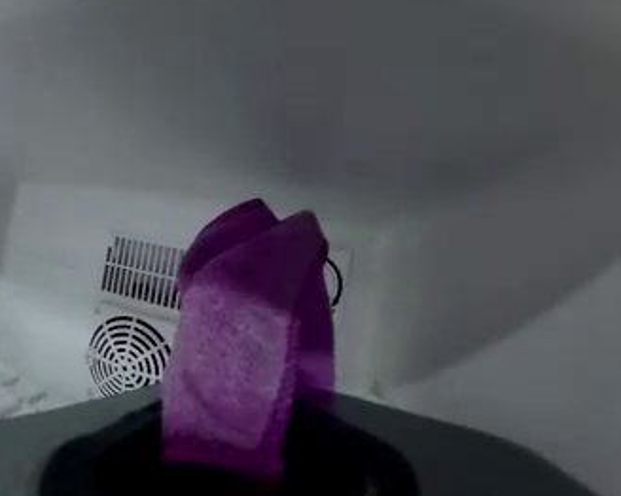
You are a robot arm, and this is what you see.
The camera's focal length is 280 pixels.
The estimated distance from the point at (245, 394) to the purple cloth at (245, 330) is 0.7 in.
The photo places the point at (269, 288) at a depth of 3.4 in.
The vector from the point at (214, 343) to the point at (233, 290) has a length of 0.6 in.
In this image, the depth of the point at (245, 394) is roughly 2.8 in.
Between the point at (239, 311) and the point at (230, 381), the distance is 0.8 in.
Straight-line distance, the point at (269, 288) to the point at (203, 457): 2.1 in.
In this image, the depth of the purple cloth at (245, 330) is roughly 3.1 in.
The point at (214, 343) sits 2.9 in from the camera.
